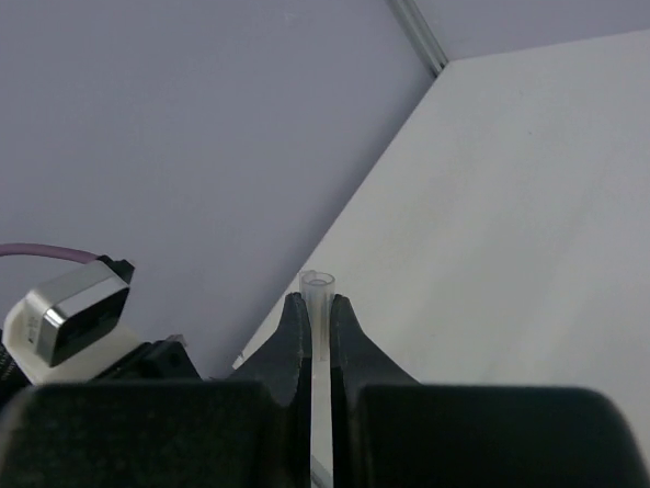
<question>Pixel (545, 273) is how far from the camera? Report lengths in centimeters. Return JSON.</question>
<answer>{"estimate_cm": 45.8}</answer>
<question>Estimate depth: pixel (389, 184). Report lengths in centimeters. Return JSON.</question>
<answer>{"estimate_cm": 72.4}</answer>
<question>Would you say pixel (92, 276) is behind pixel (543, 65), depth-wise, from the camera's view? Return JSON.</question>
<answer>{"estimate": false}</answer>
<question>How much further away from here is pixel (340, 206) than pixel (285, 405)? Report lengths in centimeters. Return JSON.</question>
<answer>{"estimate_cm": 77.0}</answer>
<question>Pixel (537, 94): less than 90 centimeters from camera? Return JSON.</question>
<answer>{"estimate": true}</answer>
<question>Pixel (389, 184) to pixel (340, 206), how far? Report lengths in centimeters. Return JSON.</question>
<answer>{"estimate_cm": 12.3}</answer>
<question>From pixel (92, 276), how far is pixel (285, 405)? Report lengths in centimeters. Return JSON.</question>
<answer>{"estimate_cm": 20.8}</answer>
